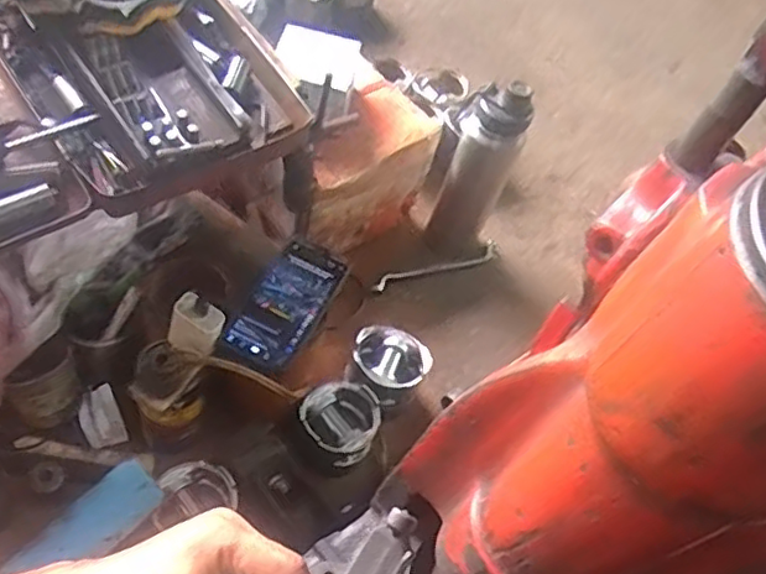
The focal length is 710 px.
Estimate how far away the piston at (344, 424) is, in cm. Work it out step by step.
Edges: (341, 379), (340, 470)
Real span across the view ≈ 10.9 cm
Span in the image = sqrt((341 - 340)^2 + (470 - 379)^2) = 91 px
Depth = focal length * real span / span in the image = 710 * 10.9 / 91 = 85.0 cm
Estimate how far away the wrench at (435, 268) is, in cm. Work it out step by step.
Edges: (370, 289), (496, 250)
Real span across the view ≈ 19.5 cm
Span in the image = sqrt((496 - 370)^2 + (289 - 250)^2) = 132 px
Depth = focal length * real span / span in the image = 710 * 19.5 / 132 = 104.9 cm
